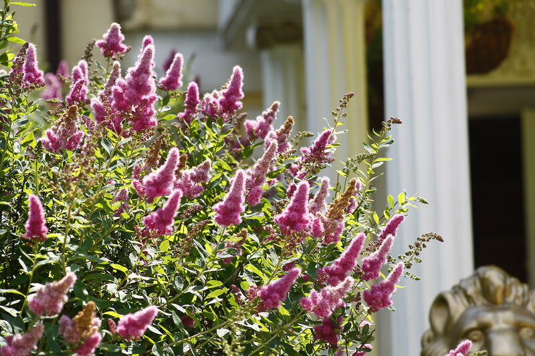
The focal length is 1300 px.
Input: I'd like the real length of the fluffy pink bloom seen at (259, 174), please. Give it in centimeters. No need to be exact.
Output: Taking its longest dimension, the fluffy pink bloom seen at (259, 174) measures about 11 centimeters.
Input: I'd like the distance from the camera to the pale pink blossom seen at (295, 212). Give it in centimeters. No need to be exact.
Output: From where the picture was taken, the pale pink blossom seen at (295, 212) is about 205 centimeters away.
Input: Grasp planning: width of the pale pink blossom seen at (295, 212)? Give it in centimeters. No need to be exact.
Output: A gripper closing on the pale pink blossom seen at (295, 212) needs an opening of about 4 centimeters.
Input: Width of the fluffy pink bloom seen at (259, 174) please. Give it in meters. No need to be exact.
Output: Edge to edge, the fluffy pink bloom seen at (259, 174) spans 0.03 meters.
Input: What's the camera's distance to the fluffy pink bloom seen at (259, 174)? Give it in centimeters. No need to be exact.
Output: The camera is separated from the fluffy pink bloom seen at (259, 174) by 214 centimeters.
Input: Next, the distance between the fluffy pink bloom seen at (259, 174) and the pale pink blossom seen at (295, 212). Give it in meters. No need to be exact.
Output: The straight-line distance between the fluffy pink bloom seen at (259, 174) and the pale pink blossom seen at (295, 212) is 0.12 meters.
